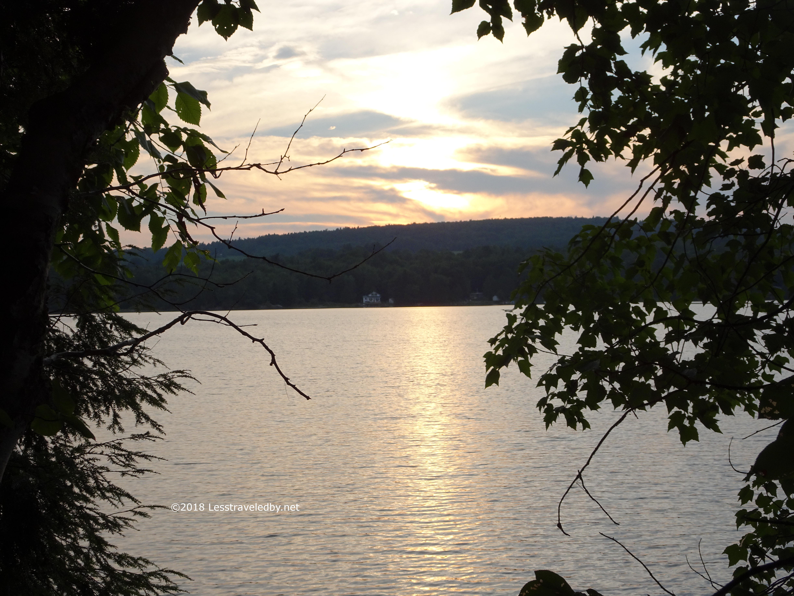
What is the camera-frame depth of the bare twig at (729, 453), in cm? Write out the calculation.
Opposite edges: (730, 438), (745, 474)
Actual size across the view ≈ 9.2 cm
Size in the image = sqrt((745 - 730)^2 + (474 - 438)^2) = 39 px
Focal length ≈ 1380 px
Distance = focal length * actual size / size in the image = 1380 * 9.2 / 39 = 325.5 cm
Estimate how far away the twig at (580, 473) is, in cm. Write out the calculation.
Opposite edges: (628, 409), (616, 524)
Actual size across the view ≈ 31.1 cm
Size in the image = sqrt((628 - 616)^2 + (524 - 409)^2) = 116 px
Distance = focal length * actual size / size in the image = 1380 * 31.1 / 116 = 370.0 cm
